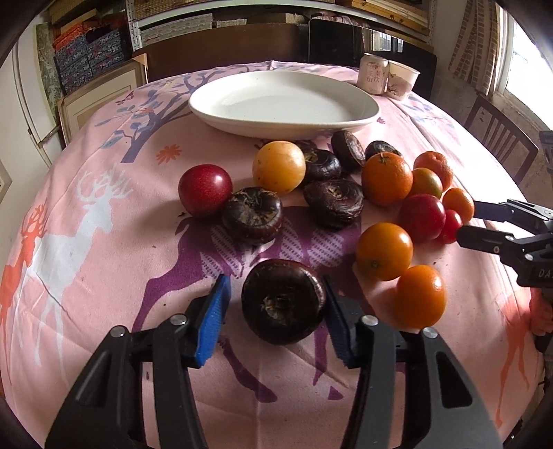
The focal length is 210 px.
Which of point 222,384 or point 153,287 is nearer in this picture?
point 222,384

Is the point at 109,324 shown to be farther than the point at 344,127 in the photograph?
No

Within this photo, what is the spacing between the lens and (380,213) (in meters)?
0.16

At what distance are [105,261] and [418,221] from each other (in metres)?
0.24

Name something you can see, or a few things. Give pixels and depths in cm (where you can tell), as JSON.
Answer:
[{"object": "dark brown water chestnut", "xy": [283, 300]}, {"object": "empty white oval plate", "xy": [283, 103], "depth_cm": 27.6}, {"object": "chair", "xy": [498, 135]}]

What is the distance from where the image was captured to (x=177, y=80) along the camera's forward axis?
1.294 ft

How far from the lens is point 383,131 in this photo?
247 millimetres

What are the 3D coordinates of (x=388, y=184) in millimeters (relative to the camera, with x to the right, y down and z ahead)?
(87, -32, 141)

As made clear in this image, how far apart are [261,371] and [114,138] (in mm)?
357

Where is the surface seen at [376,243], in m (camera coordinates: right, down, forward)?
(0.057, 0.009, 0.108)

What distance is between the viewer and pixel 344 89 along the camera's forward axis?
0.28 m

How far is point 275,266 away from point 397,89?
0.47m

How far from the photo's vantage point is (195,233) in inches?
5.78

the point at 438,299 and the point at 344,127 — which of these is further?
the point at 344,127

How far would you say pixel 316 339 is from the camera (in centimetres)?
10.5

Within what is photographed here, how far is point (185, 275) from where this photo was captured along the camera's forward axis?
0.420 ft

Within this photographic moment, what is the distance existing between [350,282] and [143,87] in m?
0.62

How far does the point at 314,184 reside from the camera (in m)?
0.15
